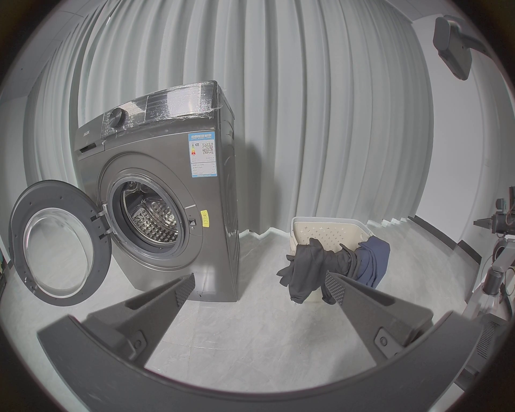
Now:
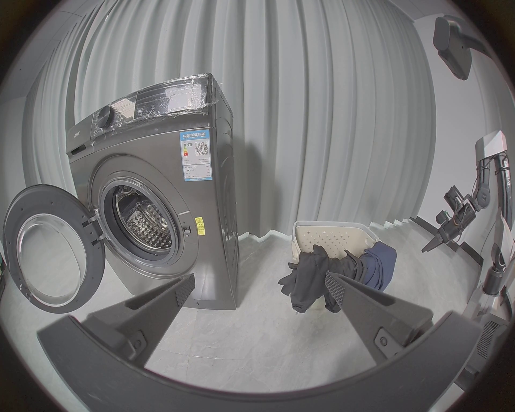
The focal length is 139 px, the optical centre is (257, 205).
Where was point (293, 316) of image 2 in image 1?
[291, 308]
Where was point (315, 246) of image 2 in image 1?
[311, 239]
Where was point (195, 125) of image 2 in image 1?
[202, 128]
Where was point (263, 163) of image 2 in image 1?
[262, 162]
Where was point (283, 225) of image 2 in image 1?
[282, 222]
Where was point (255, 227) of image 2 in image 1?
[255, 224]
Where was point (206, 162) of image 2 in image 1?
[212, 160]
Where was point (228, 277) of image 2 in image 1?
[230, 268]
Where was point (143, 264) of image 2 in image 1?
[149, 258]
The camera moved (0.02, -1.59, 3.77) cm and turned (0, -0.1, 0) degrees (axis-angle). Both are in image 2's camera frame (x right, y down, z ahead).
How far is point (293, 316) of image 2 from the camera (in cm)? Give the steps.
In image 1: (291, 308)
Lens distortion: too large to triangulate
Depth: about 52.0 cm
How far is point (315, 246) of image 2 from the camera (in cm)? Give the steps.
In image 1: (311, 239)
Lens distortion: small
Without the rotation = (311, 239) rotated by (0, 0.1, 0) degrees = (311, 239)
Disparity in y = 239 - 246 = -7 px, too small to triangulate
Depth: about 44.1 cm
